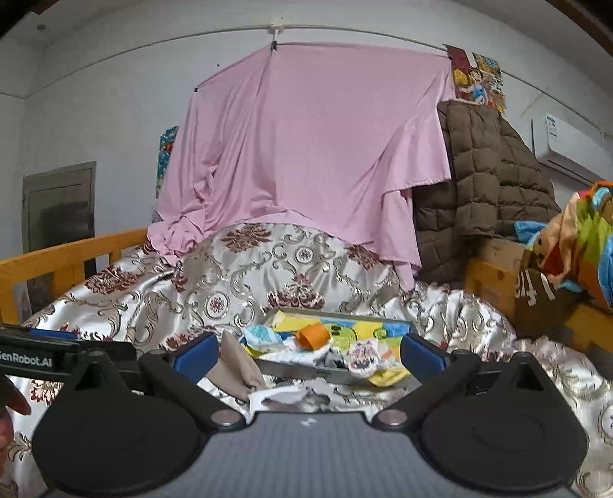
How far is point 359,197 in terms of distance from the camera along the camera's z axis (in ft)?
3.853

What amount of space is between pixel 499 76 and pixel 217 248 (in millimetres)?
1761

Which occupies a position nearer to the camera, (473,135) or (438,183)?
(473,135)

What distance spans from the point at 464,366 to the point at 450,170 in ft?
2.926

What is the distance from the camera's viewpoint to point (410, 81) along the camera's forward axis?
1.093 m

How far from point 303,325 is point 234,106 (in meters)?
1.057

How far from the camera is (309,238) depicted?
2.946ft

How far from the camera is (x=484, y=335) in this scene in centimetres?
49.7

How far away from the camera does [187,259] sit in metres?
0.838

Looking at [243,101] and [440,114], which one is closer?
[440,114]

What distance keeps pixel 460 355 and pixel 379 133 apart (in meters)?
1.246

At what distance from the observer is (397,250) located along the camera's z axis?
2.877 ft

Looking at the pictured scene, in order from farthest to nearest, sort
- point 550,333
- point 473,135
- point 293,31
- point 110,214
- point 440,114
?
point 110,214
point 293,31
point 440,114
point 473,135
point 550,333

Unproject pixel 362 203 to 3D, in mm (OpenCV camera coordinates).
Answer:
(223, -267, 1168)

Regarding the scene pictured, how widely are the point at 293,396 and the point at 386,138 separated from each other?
114.7cm

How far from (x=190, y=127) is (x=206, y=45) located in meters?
0.536

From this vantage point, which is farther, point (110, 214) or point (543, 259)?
point (110, 214)

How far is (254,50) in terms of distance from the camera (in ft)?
3.695

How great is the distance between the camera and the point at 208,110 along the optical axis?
1159 millimetres

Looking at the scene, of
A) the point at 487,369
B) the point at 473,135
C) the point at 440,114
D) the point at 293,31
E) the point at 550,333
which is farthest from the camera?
the point at 293,31

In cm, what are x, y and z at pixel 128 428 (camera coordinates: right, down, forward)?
(-3.8, 3.4, 4.4)

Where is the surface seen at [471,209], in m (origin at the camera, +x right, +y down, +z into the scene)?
(0.452, -0.162, 0.696)

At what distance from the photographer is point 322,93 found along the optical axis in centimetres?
113.4
